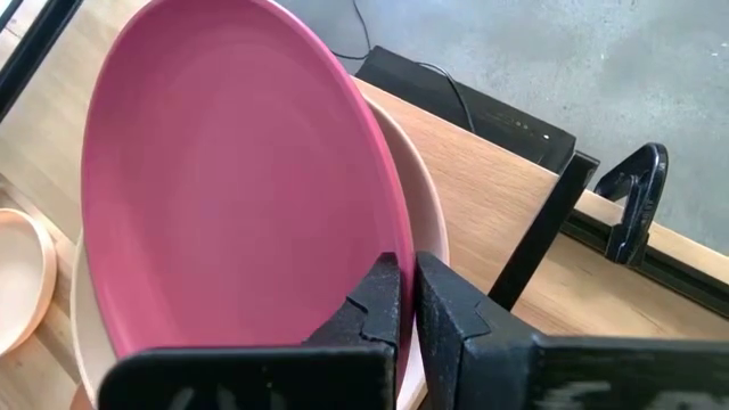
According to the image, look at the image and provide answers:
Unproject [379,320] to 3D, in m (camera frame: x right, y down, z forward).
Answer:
(0.002, 0.020, 0.066)

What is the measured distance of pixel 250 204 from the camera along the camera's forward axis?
0.548ft

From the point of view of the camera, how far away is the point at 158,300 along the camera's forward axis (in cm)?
19.8

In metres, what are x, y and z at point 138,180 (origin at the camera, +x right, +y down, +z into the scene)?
(-0.124, -0.014, 0.196)

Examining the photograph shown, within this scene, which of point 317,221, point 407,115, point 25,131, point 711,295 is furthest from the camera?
point 25,131

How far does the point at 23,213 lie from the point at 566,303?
2.064 ft

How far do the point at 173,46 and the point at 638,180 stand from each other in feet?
1.069

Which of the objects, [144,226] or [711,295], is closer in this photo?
[144,226]

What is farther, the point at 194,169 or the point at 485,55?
the point at 485,55

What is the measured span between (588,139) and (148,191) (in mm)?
1218

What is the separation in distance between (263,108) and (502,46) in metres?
1.299

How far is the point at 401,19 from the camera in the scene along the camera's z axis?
1.370m

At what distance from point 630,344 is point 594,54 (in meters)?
1.402

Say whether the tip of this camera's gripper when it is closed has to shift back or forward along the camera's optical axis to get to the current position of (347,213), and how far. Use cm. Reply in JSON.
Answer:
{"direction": "forward", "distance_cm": 2.5}

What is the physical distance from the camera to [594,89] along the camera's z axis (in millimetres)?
1138

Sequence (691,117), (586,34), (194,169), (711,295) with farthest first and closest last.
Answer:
(586,34), (691,117), (711,295), (194,169)

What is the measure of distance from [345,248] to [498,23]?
1.375 meters

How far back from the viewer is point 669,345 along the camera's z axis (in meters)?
0.036

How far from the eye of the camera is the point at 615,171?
0.351 meters

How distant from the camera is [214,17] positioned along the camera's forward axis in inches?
5.55

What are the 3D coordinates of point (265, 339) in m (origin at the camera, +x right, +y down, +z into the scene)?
(-0.047, 0.060, 0.166)

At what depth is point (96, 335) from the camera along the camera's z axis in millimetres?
191

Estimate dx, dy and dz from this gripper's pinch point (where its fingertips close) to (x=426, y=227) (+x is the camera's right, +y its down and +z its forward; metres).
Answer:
(0.012, -0.010, 0.042)

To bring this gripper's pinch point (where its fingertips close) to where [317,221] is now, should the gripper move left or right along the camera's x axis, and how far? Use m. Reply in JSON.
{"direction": "left", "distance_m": 0.032}

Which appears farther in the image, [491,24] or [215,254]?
[491,24]

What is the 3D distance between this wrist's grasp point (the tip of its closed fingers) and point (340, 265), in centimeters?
3.8

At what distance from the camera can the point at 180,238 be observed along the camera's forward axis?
0.633 feet
